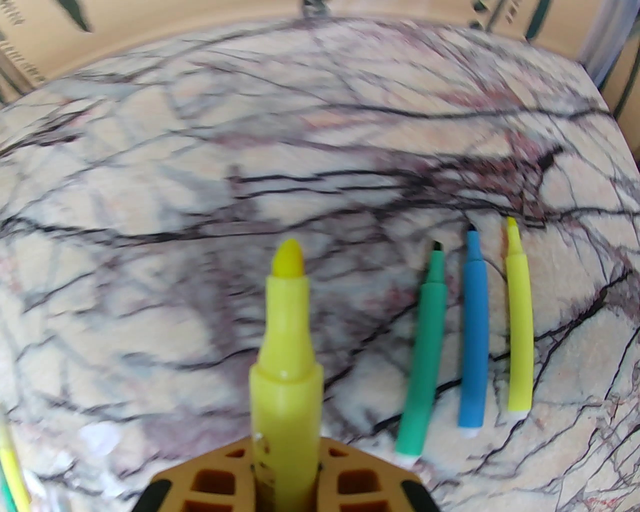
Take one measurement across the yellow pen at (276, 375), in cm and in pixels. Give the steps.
Physical span ≈ 1.4 cm
Opposite edges: (249, 375), (322, 375)
Apparent span = 322 − 249 = 73 px
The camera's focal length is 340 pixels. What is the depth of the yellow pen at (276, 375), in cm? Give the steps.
Distance = focal length × physical span / apparent span = 340 × 1.4 / 73 = 6.5 cm
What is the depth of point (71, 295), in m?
0.201
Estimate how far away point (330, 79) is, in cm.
23.3
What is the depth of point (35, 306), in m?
0.202
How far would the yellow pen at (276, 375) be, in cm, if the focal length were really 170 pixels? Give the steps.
Distance = focal length × physical span / apparent span = 170 × 1.4 / 73 = 3.3 cm
